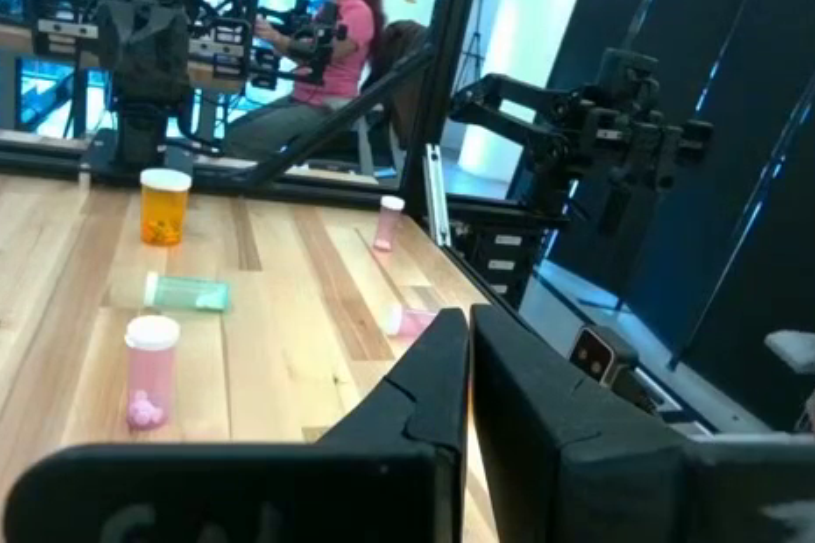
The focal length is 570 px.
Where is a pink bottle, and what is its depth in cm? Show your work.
Position in the image: (151, 330)
Opposite edges: (151, 316), (151, 428)
Size in the image = 428 - 316 = 112 px
True size ≈ 6.7 cm
Distance from the camera = focal length × true size / size in the image = 570 × 6.7 / 112 = 34.1 cm
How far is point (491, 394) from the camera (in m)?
0.084
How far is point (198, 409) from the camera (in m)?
0.354
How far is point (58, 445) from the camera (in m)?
0.302
